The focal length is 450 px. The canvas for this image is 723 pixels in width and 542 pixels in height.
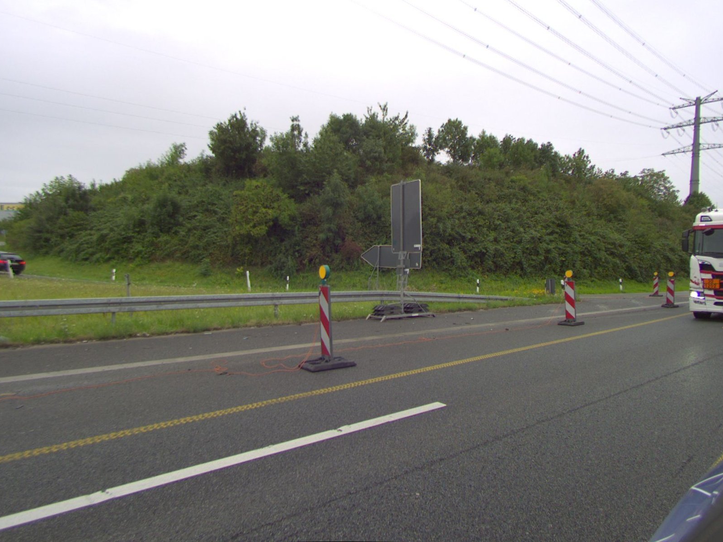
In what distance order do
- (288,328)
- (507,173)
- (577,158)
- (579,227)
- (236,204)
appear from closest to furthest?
(288,328), (236,204), (579,227), (507,173), (577,158)

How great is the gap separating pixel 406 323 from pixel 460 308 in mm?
4695

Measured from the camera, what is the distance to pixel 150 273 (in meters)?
32.3

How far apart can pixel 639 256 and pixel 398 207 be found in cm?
3924

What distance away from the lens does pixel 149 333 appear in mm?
9390

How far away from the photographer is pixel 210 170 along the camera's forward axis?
46786mm

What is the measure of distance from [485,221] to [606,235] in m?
15.1

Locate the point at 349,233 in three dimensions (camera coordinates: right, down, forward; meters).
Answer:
(-0.95, -2.64, 32.99)

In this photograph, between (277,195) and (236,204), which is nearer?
(277,195)

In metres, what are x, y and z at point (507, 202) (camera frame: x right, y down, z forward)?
(13.72, -6.22, 42.63)

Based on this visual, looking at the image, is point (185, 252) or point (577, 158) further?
point (577, 158)

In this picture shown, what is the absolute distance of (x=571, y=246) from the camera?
3846 centimetres

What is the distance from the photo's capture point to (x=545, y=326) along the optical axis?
11.7 m

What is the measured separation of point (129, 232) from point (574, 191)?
4512 centimetres

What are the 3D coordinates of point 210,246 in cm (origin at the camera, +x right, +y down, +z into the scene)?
(-1151, -177, 3367)

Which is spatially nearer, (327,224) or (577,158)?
(327,224)

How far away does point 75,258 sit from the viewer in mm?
35656

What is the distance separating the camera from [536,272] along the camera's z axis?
35.8 metres

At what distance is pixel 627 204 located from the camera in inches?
2098

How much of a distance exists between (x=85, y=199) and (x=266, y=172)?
682 inches

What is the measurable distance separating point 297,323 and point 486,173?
131ft

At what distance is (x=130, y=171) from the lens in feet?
164

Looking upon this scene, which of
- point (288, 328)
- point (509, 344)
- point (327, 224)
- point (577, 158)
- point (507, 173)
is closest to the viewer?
point (509, 344)
